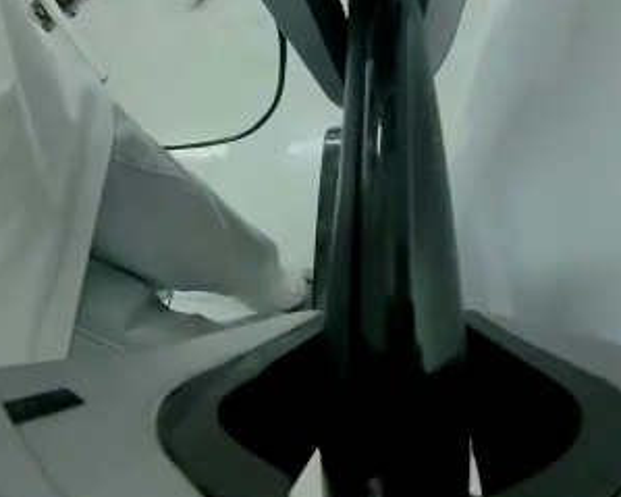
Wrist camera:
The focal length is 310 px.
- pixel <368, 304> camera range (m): 0.09
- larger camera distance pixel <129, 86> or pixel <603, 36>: pixel <129, 86>
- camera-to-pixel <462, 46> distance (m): 1.24
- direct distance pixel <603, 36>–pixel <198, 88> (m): 1.82
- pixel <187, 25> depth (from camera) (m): 1.81
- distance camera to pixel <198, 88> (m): 1.57
